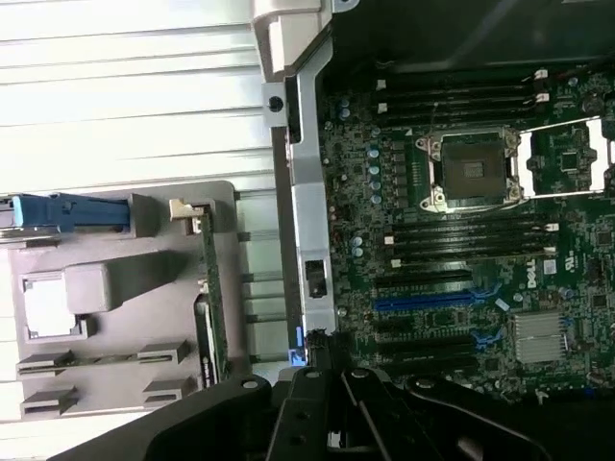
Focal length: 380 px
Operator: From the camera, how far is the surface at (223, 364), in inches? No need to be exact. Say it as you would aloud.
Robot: Twelve inches.
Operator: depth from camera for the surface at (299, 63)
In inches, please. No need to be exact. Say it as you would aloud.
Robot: Eight inches.
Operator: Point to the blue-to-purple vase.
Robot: Not in this picture.
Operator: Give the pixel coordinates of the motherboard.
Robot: (460, 240)
